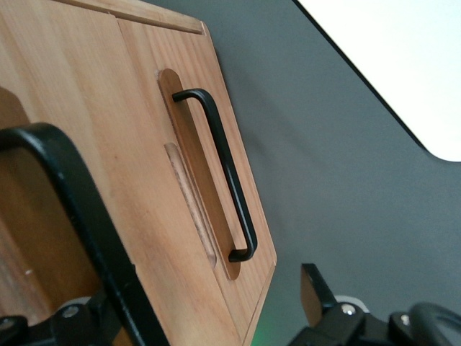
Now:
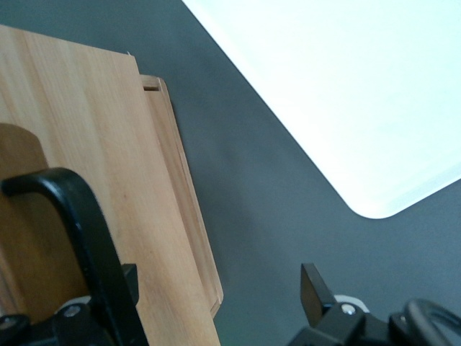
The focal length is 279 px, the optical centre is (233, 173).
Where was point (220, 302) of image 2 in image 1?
[274, 263]
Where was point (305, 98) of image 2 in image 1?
[377, 28]
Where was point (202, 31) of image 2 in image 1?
out of view
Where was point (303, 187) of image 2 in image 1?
[370, 134]
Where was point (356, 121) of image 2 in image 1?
[440, 49]
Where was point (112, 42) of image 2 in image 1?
out of view
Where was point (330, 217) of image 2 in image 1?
[402, 164]
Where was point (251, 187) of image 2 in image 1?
[309, 138]
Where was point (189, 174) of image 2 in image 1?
[238, 129]
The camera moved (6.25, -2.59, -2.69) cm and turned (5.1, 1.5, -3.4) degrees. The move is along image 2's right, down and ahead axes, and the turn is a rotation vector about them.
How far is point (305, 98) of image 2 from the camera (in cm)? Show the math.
Match in image 1: (377, 28)
Lens distortion: small
With the camera's turn undone = (377, 28) rotated by (-5.1, -1.5, 3.4) degrees = (370, 68)
Shift in x = 370 - 305 = 65 px
Pixels from centre = 370 - 233 = 137 px
Depth = (focal length * move right - pixels from centre * move ahead) / shift = (279 * 6.25 - 137 * (-2.69)) / 65 = (1743.75 - (-368.53)) / 65 = 2112.28 / 65 = 32.5 cm
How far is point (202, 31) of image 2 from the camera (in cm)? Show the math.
Match in image 1: out of view, so can't triangulate
Depth: about 34.3 cm
